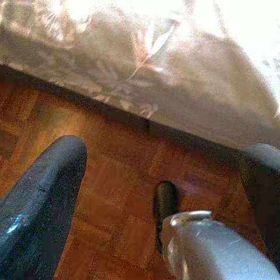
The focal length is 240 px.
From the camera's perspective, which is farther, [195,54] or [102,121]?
[102,121]

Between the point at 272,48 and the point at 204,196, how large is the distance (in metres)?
0.489

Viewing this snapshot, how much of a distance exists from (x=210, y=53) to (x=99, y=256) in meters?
0.629

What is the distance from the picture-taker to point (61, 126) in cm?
71.7

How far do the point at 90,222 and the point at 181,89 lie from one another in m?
0.530

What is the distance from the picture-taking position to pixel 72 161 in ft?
0.276

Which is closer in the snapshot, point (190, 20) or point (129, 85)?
point (190, 20)

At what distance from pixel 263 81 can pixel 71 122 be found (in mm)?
572

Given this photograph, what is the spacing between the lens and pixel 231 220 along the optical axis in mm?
654

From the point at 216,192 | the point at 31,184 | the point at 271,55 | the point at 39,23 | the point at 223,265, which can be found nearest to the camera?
the point at 31,184

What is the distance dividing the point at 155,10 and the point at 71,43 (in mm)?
119

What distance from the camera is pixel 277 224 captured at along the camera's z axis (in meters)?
0.075

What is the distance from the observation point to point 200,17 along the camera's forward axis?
10.59 inches

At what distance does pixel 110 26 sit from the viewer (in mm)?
288

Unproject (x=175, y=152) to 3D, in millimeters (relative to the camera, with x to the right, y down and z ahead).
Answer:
(101, 38, 683)

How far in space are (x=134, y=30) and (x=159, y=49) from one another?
0.124 ft

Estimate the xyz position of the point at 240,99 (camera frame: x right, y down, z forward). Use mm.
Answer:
(121, -49, 281)

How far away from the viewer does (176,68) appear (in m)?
0.287

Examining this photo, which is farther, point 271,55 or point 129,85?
point 129,85

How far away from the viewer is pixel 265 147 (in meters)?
0.092

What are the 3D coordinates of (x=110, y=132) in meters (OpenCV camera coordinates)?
(-0.089, -0.022, 0.705)

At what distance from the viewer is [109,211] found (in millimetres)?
686

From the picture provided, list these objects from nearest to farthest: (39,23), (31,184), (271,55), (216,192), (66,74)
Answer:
1. (31,184)
2. (271,55)
3. (39,23)
4. (66,74)
5. (216,192)
